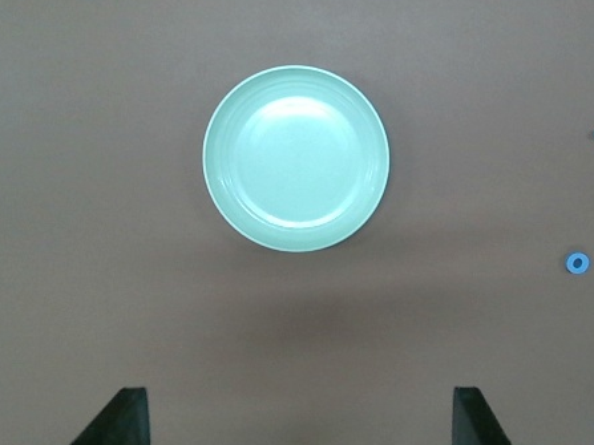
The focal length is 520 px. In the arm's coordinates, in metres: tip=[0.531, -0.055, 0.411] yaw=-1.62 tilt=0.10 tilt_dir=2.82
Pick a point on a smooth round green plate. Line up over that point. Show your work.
Smooth round green plate: pixel (297, 150)
Where the gripper would land: (335, 191)
Error right in the picture ≈ -0.041 m
Error up in the picture ≈ 0.045 m
Picture right, in the arm's axes = (cos(yaw), sin(yaw)) = (cos(-1.62), sin(-1.62)) = (-0.049, -0.999)
Picture up, in the arm's axes = (-sin(yaw), cos(yaw)) = (0.999, -0.049)
Move = error right * picture right + error up * picture up = -0.041 * (-0.049, -0.999) + 0.045 * (0.999, -0.049) = (0.047, 0.039) m
Goal = tip + move = (0.531, -0.055) + (0.047, 0.039) = (0.578, -0.016) m
Distance to move = sqrt(0.047^2 + 0.039^2) = 0.061 m
Lined up before moving (within 0.02 m)? 0.061 >= 0.02, so no
